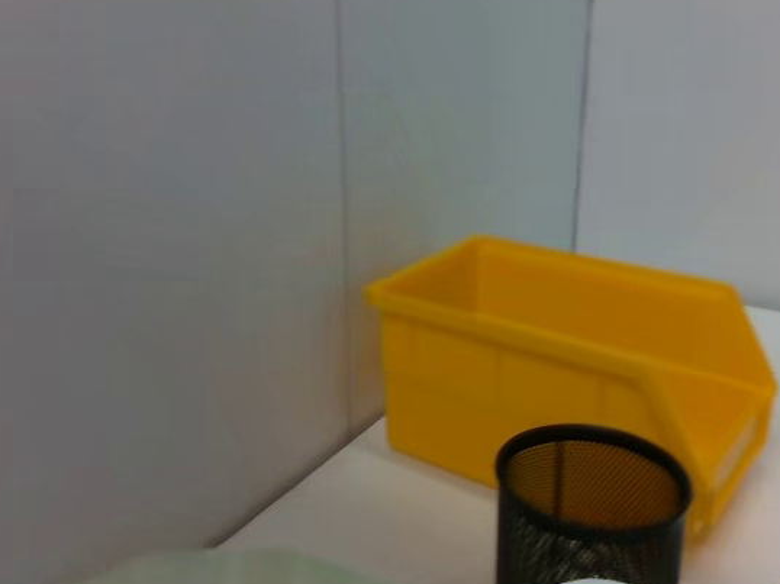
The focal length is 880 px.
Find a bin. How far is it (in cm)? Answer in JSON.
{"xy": [573, 358], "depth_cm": 47.7}
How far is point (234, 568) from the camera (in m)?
0.405
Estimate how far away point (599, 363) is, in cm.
46.6
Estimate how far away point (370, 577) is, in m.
0.397
